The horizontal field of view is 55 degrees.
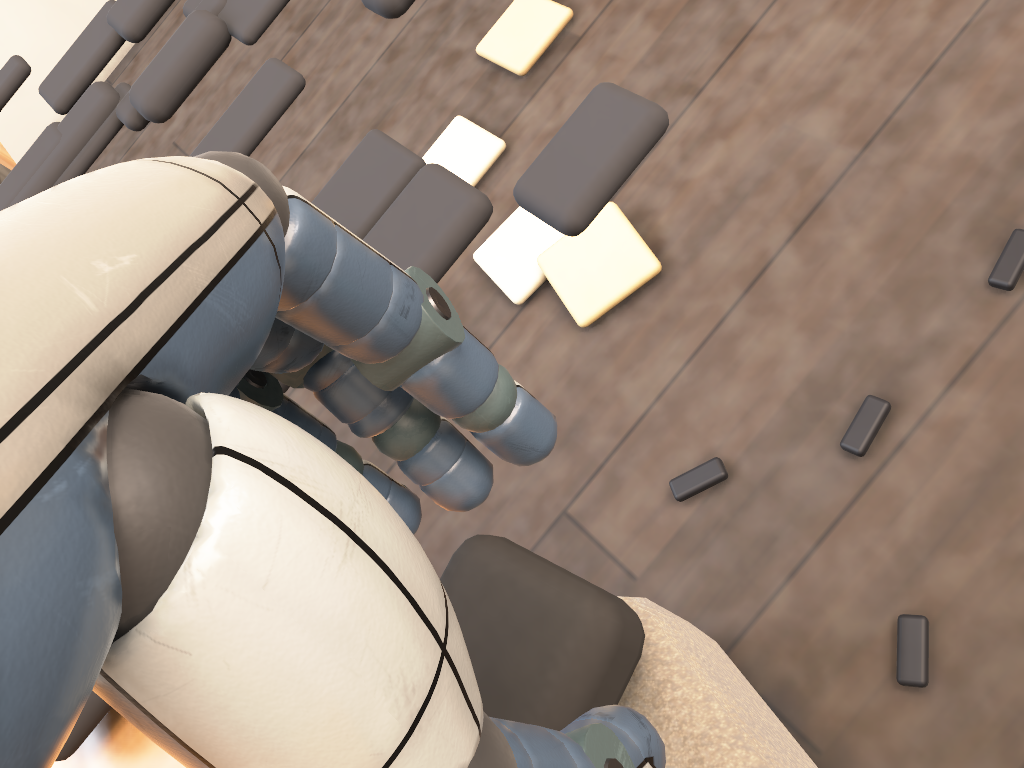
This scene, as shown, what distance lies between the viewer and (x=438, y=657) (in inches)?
3.66

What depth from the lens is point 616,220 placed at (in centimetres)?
116.4

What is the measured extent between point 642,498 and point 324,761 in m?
0.96

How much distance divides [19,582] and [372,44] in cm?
168.6

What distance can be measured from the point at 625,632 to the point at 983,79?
2.393 ft

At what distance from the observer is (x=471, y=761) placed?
100 mm

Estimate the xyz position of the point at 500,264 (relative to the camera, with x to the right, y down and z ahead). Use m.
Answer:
(-0.015, -0.153, 1.252)

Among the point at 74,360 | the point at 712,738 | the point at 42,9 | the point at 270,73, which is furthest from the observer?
the point at 42,9

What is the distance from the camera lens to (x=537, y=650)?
0.68 m

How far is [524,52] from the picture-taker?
1.40 meters

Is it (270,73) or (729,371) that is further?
(729,371)

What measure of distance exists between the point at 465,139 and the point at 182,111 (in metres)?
0.77

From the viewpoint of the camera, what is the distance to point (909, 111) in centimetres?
105.4

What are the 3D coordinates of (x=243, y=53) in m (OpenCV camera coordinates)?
(-0.508, -0.625, 1.843)

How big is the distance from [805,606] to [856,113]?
0.55 meters

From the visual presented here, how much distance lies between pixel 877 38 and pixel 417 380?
111.3cm

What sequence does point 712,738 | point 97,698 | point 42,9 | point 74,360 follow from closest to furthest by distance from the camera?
point 74,360 < point 97,698 < point 712,738 < point 42,9

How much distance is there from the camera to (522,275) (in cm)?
122.4

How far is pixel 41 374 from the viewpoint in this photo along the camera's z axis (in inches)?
2.91

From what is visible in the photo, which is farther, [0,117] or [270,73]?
[0,117]

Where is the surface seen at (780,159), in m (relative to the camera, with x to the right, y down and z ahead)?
(0.307, -0.257, 1.115)

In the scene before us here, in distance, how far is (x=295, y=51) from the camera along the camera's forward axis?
1.75 metres

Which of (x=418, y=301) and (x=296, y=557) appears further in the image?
(x=418, y=301)
